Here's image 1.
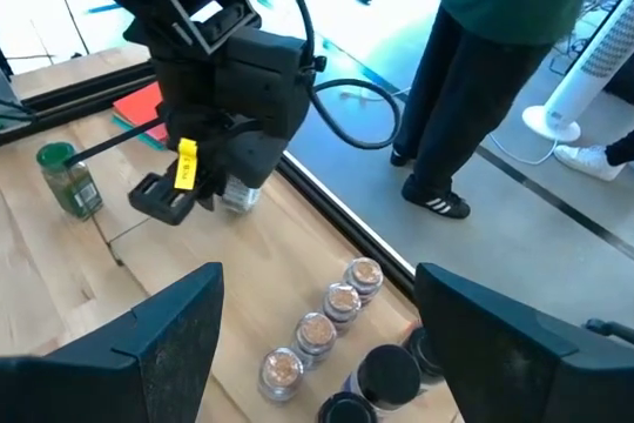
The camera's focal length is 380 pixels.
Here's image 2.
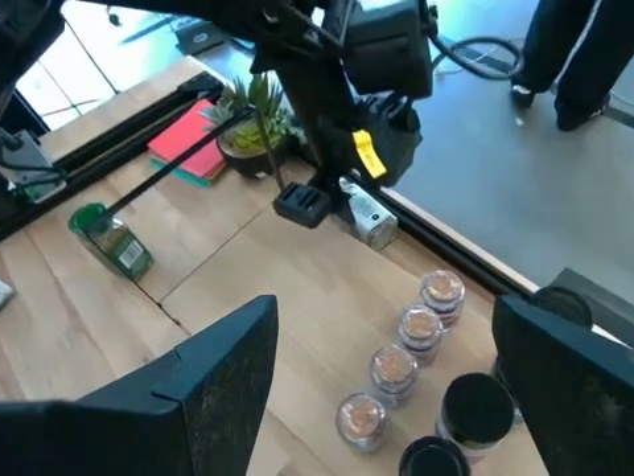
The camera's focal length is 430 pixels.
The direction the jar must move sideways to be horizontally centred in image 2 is left.
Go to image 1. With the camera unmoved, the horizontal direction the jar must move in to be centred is right.
